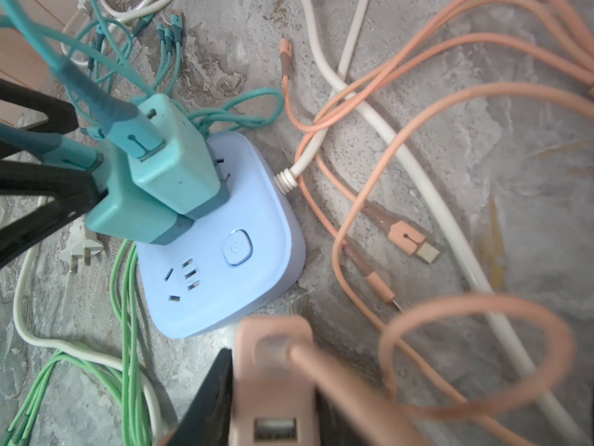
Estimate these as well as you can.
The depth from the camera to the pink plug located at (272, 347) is 0.082 metres.
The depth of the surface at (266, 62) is 0.187 metres.
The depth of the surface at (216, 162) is 0.140 metres.
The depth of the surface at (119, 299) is 0.183 metres.
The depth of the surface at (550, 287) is 0.115 metres.
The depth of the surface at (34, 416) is 0.182 metres.
